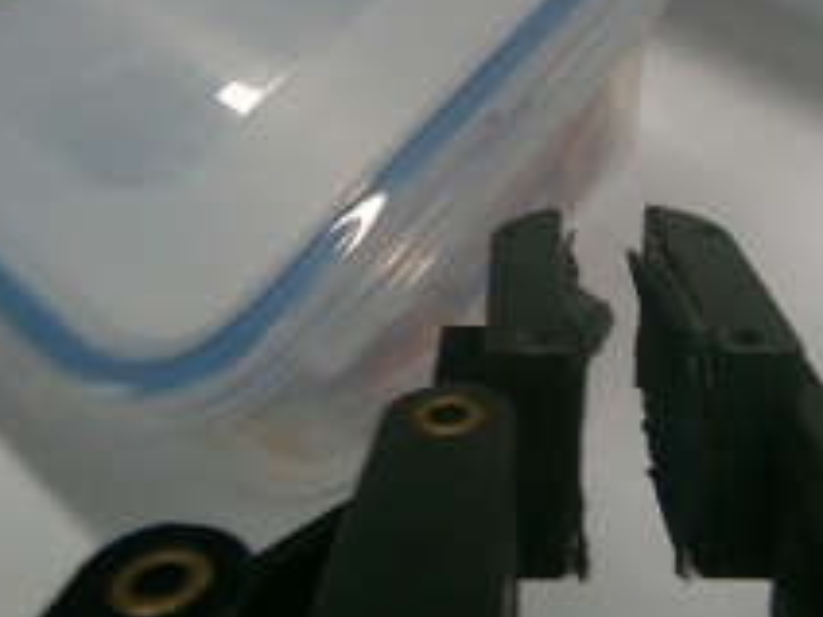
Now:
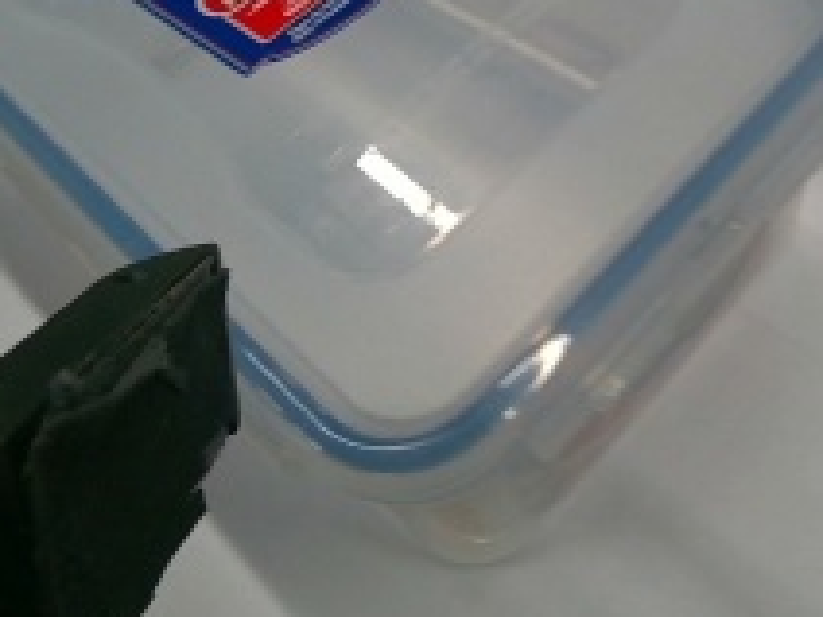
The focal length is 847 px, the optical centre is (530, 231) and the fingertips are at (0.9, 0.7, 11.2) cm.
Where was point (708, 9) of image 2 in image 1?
out of view
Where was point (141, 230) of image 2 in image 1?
out of view
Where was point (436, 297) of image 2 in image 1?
[211, 204]
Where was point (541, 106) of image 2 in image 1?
out of view
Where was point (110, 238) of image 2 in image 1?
out of view
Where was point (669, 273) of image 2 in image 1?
[460, 166]
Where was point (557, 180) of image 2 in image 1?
[345, 73]
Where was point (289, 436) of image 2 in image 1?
[38, 365]
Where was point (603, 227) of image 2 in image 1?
[391, 121]
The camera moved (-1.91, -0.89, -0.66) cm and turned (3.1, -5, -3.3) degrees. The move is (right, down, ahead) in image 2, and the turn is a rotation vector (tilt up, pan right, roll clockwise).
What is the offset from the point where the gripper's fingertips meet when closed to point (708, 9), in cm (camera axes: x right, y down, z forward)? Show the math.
Same point in image 1: out of view, so can't triangulate
Estimated depth ≈ 14.8 cm
Right of the camera = (x − centre x) × depth / focal length = (708 − 530) × 14.8 / 847 = 3.1 cm
Down from the camera = (y − centre y) × depth / focal length = (9 − 231) × 14.8 / 847 = -3.9 cm
Offset = (right, down, depth) − fingertips = (3.1, -3.9, 14.8) − (0.9, 0.7, 11.2) = (2.2, -4.6, 3.6) cm
Between the fingers? no
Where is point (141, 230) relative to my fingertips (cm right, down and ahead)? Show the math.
Same point in image 1: out of view, so can't triangulate
Estimated depth ≈ 13.7 cm
Right of the camera = (x − centre x) × depth / focal length = (141 − 530) × 13.7 / 847 = -6.3 cm
Down from the camera = (y − centre y) × depth / focal length = (230 − 231) × 13.7 / 847 = 0.0 cm
Offset = (right, down, depth) − fingertips = (-6.3, 0.0, 13.7) − (0.9, 0.7, 11.2) = (-7.2, -0.7, 2.5) cm
Between the fingers? no
